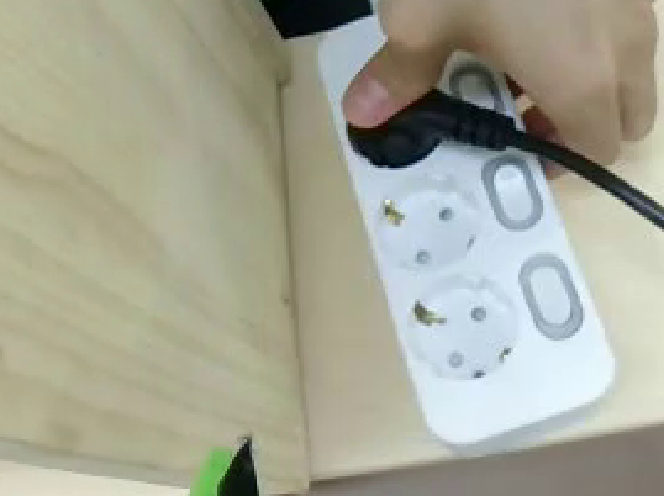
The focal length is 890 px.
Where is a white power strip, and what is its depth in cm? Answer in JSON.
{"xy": [502, 336], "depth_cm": 30.9}
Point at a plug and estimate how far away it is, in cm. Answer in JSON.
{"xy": [435, 119], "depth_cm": 32.8}
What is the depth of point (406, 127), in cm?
32.9
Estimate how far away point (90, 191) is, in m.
0.196
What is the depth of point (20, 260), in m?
0.161
